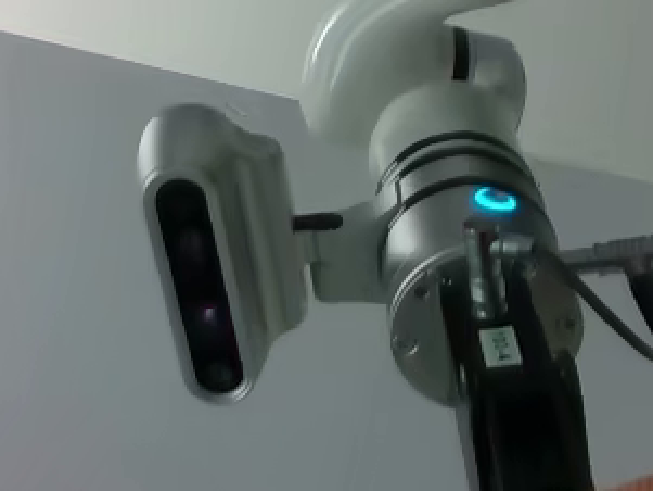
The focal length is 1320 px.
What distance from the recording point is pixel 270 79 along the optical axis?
2.032 metres

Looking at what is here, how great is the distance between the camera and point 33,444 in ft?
2.774

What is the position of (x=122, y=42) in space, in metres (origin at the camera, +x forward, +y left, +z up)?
(2.077, 0.323, 0.323)

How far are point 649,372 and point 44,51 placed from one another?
16.65 inches

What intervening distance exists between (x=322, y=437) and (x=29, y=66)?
0.993 ft

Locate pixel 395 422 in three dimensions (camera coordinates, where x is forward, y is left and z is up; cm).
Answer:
(80.7, -4.2, -10.7)

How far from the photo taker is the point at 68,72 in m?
0.840

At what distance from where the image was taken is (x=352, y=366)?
81.1 centimetres

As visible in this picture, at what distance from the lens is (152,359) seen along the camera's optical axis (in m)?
0.831

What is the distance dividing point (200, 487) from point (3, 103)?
0.911 feet

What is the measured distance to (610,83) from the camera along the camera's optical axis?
1937 millimetres

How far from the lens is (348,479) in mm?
812

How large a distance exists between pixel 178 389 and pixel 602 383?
257 mm

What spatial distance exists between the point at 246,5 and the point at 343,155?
4.139 ft

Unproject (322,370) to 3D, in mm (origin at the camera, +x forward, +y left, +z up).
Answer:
(814, 3, -77)

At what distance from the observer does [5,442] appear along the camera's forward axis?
84.9 cm

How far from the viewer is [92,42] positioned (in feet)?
6.884

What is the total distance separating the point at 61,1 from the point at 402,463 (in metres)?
1.560
